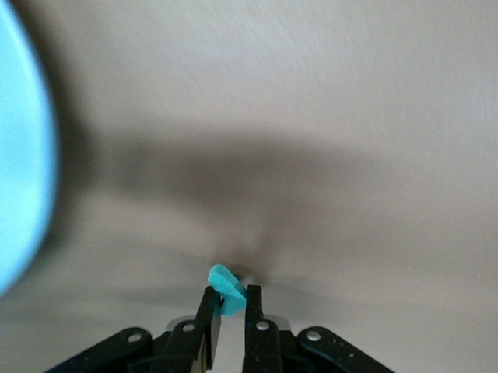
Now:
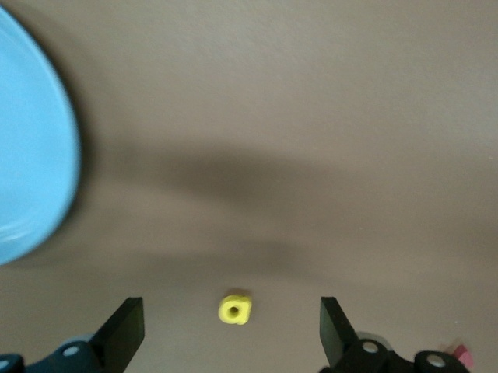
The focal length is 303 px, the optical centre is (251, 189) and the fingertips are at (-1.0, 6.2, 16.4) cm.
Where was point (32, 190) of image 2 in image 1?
out of view
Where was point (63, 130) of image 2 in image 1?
[32, 113]
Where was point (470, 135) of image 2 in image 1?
out of view
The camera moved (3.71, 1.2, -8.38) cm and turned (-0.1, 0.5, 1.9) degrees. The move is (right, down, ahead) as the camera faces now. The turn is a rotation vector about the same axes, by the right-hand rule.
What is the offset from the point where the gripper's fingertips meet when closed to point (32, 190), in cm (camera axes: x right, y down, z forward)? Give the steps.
Match in image 1: out of view, so can't triangulate
Depth ≈ 21.9 cm
Right of the camera ≈ -16.1 cm
Down from the camera ≈ 0.1 cm
From the fingertips = (right, down, depth) − fingertips = (-16.1, 0.1, 21.9) − (-1.0, 6.2, 16.4) = (-15.1, -6.1, 5.5) cm
Between the fingers? no
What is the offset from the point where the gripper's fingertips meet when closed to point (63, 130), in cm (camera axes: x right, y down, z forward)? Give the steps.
Match in image 1: (32, 113)
Lens distortion: small
Without the rotation = (32, 113) rotated by (0.1, -0.5, -1.9) degrees = (25, 119)
Disparity in x = 25 − 63 = -38 px
Pixels from centre = 25 − 251 = -226 px
Depth = (focal length × move right − pixels from centre × move ahead) / disparity = (303 × 3.71 − (-226) × (-8.38)) / (-38) = (1124.13 − 1893.88) / (-38) = -769.75 / (-38) = 20.3 cm
Right of the camera ≈ -12.8 cm
Down from the camera ≈ -4.0 cm
From the fingertips = (right, down, depth) − fingertips = (-12.8, -4.0, 20.3) − (-1.0, 6.2, 16.4) = (-11.8, -10.2, 3.9) cm
Between the fingers? no
